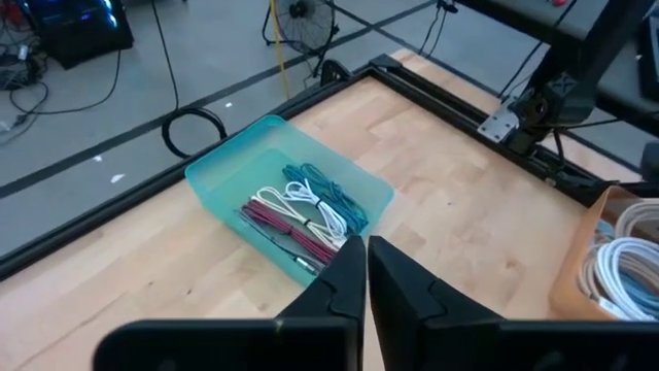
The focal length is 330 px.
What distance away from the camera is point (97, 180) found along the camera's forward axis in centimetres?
154.0

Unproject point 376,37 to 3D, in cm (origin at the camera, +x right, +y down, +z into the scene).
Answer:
(37.4, -128.3, 282.2)

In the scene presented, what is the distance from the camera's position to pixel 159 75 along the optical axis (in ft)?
6.93

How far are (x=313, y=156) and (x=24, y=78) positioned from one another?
2.26 meters

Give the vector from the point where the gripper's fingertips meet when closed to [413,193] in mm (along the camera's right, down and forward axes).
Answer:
(132, -11, 476)

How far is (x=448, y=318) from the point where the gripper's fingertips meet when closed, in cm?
5.3

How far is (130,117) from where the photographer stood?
1834mm

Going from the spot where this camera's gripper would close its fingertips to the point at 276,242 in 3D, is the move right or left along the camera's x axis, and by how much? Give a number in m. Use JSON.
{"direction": "left", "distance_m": 0.090}

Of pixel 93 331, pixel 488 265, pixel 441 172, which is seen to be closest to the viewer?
pixel 93 331

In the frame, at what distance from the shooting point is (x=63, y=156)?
1610 mm

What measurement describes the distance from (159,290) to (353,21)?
9.995 ft

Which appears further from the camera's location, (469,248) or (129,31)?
(129,31)

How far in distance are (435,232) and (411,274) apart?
0.49 m

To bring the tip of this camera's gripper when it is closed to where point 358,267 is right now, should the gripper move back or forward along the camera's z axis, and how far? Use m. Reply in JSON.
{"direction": "back", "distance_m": 0.029}

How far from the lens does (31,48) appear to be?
2011 millimetres

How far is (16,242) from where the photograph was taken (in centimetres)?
130.6

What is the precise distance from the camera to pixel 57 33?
194.5 cm

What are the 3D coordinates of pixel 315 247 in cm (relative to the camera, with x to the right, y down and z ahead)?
(-2.4, 8.4, 47.4)

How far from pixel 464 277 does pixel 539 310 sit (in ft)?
0.36

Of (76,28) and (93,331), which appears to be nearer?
(93,331)

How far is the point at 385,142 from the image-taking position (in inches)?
25.98

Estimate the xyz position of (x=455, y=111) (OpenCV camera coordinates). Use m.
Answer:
(0.273, -0.170, 0.735)

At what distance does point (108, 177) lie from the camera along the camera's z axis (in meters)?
1.56

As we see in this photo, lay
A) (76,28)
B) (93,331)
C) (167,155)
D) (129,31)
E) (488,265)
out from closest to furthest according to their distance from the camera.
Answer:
(93,331)
(488,265)
(167,155)
(76,28)
(129,31)

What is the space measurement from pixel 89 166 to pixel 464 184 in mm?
1720

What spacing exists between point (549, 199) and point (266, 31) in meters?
2.58

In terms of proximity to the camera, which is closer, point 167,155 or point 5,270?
point 5,270
